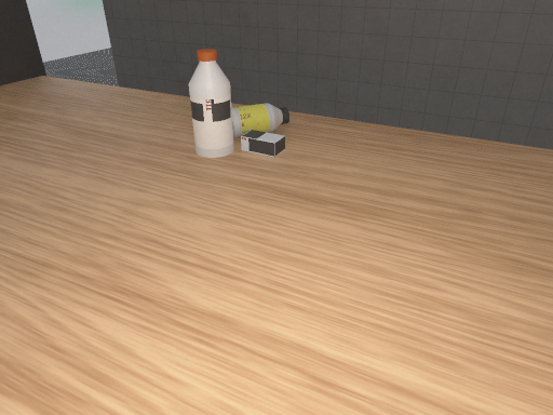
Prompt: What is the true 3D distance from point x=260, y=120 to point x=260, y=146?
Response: 0.08 metres

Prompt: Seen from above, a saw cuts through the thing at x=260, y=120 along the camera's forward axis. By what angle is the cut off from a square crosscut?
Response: 23 deg

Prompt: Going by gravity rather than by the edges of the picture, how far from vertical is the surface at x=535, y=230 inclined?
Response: 90 deg

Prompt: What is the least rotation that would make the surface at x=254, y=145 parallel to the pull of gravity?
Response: 1 deg

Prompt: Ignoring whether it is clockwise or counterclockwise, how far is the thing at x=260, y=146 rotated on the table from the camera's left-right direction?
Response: 28 deg

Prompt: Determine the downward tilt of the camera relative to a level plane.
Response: 30 deg

